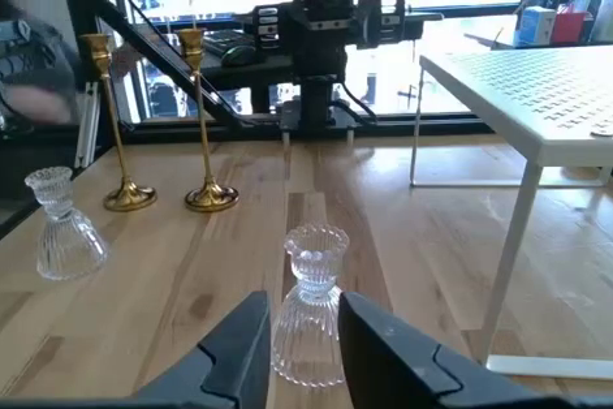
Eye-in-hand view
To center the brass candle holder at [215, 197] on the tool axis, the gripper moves 3.2 inches left and 3.1 inches down.
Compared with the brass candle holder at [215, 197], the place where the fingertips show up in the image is lower.
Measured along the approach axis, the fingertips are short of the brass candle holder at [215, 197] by 15.7 inches.
